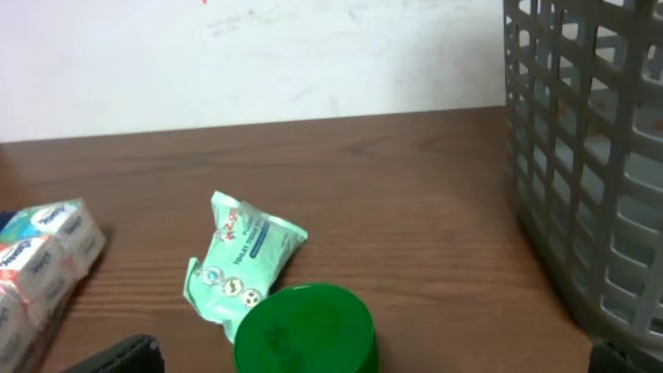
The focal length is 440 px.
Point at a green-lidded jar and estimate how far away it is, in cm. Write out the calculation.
Pixel: (305, 342)
Edge pixels: (236, 366), (379, 366)
Apparent span = 379 − 236 = 143 px
Actual span ≈ 6.5 cm
Depth = focal length × actual span / apparent span = 440 × 6.5 / 143 = 20.0 cm
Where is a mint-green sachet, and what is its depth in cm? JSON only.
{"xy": [256, 238], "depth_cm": 34.0}
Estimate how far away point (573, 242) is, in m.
0.267
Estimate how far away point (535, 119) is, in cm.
29.0
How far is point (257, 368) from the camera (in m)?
0.194
